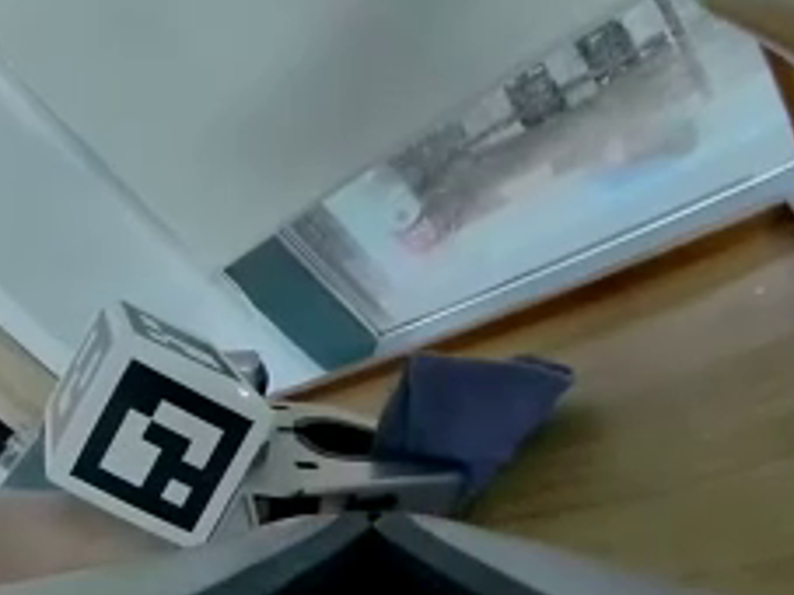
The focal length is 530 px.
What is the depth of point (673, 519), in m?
0.190
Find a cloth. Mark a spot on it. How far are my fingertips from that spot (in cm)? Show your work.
Where the fingertips would meet: at (352, 505), depth ≈ 10.7 cm
Cloth: at (466, 414), depth ≈ 26.7 cm
Forward = object depth - fingertip depth = 26.7 - 10.7 = 16.0 cm
Right of the fingertips ≈ 5.0 cm
Down from the fingertips ≈ 2.9 cm
Straight-line distance = √(forward² + right² + down²) = √(16.0² + 5.0² + 2.9²) = 17.0 cm
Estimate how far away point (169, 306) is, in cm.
71.0
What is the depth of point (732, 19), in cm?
21.5
